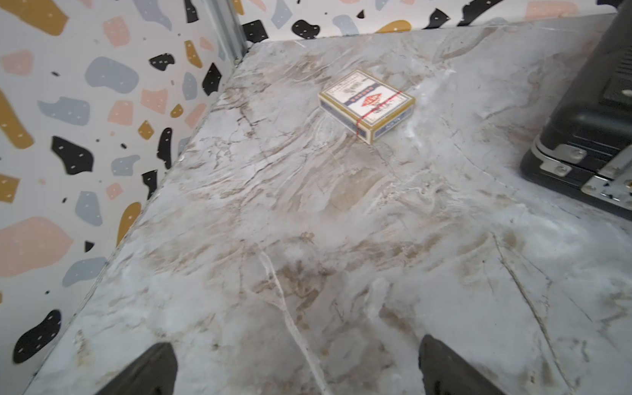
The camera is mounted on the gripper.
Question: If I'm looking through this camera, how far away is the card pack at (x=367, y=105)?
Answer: about 10.6 inches

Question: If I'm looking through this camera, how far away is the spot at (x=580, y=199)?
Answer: about 7.6 inches

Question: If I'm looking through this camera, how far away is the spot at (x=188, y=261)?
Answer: about 8.7 inches

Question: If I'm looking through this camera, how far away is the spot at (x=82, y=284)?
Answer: about 9.8 inches

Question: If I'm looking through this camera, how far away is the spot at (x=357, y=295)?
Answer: about 7.3 inches

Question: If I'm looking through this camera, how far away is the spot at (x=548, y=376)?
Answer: about 5.8 inches

